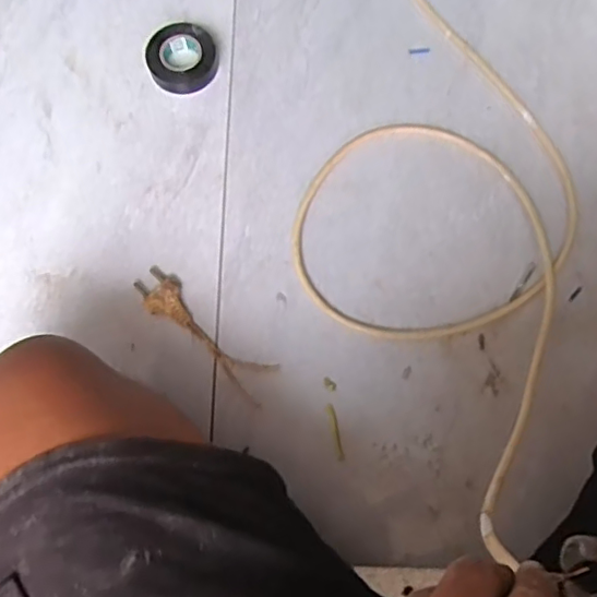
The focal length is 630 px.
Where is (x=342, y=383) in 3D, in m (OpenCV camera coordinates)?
(0.036, 0.071, 0.522)

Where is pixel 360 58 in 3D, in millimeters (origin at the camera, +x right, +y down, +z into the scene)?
(60, -232, 606)

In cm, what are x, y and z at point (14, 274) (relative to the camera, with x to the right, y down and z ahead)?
(-24.7, -2.1, 54.6)

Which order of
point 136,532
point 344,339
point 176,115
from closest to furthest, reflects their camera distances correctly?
point 136,532
point 344,339
point 176,115

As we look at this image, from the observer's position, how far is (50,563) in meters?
0.331

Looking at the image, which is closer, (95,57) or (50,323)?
(50,323)

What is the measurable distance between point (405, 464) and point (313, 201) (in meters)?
0.240

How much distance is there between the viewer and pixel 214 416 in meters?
0.514

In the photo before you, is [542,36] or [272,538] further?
[542,36]

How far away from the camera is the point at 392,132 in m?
0.581

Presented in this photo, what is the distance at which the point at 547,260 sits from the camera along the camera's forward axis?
540 mm

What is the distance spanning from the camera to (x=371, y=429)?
51.2 cm

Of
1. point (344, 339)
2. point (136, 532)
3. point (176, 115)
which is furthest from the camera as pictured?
point (176, 115)

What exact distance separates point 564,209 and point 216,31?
1.213 feet

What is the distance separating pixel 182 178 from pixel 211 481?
11.67 inches

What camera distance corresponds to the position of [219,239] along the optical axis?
21.91 inches

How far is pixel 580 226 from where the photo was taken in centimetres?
55.3

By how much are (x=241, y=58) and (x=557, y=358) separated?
399 millimetres

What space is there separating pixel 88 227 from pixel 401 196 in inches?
11.10

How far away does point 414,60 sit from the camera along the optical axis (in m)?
0.603

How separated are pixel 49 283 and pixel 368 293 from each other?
27.8 centimetres

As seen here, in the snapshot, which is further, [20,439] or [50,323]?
[50,323]

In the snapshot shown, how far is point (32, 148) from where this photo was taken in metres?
0.581
